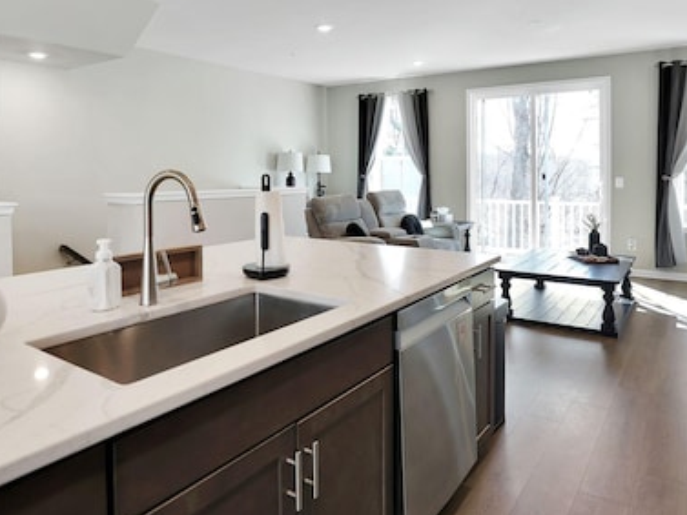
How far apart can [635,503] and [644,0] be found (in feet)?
12.7

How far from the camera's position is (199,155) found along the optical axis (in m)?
6.54

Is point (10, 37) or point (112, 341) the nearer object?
point (112, 341)

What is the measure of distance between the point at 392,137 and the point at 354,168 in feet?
2.59

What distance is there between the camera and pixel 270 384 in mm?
1158

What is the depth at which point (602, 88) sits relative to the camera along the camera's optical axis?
604 centimetres

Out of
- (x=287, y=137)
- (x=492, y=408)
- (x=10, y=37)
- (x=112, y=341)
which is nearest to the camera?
(x=112, y=341)

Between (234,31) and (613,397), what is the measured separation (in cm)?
451

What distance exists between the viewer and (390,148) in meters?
7.89

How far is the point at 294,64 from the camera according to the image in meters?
6.55

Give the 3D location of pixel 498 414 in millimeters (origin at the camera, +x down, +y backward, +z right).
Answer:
(762, -2603, 767)

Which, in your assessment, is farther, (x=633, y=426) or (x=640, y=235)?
(x=640, y=235)

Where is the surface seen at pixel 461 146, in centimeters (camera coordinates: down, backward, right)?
(-159, -712, 167)

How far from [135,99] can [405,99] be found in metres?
3.71

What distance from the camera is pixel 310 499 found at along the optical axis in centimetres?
130

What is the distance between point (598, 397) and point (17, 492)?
9.75 feet

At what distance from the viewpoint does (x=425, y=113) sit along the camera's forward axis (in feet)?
23.9

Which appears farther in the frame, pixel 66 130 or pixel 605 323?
pixel 66 130

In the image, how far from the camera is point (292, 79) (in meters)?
7.66

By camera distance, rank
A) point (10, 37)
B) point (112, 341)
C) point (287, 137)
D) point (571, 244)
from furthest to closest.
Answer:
point (287, 137)
point (571, 244)
point (10, 37)
point (112, 341)

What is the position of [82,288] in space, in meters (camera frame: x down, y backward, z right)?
(0.09, -1.73, -0.86)

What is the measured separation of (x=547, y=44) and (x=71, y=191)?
17.3 ft

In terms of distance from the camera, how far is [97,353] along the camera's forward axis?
1.38m
